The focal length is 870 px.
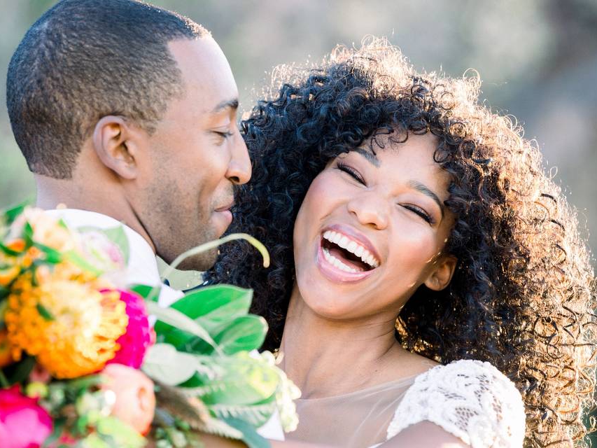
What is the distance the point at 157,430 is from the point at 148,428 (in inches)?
1.1

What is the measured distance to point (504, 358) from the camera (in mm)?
3434

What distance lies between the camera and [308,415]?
3.14 meters

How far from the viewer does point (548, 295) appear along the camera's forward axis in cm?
349

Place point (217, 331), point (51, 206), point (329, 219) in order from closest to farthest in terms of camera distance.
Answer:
point (217, 331)
point (51, 206)
point (329, 219)

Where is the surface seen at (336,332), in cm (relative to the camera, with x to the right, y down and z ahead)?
(15, 42, 339)

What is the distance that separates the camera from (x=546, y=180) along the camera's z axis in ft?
11.8

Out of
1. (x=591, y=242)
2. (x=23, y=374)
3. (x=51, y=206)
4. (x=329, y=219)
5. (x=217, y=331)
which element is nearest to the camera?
(x=23, y=374)

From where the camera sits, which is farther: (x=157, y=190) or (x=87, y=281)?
(x=157, y=190)

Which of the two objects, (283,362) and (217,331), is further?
(283,362)

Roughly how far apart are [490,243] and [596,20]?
4.20m

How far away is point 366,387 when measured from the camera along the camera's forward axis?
10.7 ft

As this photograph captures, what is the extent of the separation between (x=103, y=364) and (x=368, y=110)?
2.22 m

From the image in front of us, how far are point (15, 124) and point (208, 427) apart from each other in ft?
3.77

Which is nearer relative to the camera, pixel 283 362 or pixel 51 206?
pixel 51 206

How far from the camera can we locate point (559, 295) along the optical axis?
3.52 metres

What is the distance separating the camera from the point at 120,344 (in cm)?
146

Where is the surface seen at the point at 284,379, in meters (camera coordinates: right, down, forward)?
(-0.03, 0.31, 1.76)

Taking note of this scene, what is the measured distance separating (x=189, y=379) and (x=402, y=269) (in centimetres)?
173

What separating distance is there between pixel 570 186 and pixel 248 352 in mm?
5276

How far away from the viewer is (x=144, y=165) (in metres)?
2.24

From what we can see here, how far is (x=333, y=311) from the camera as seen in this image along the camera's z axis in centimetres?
324

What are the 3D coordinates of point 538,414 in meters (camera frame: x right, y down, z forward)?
(0.93, 0.74, 3.38)
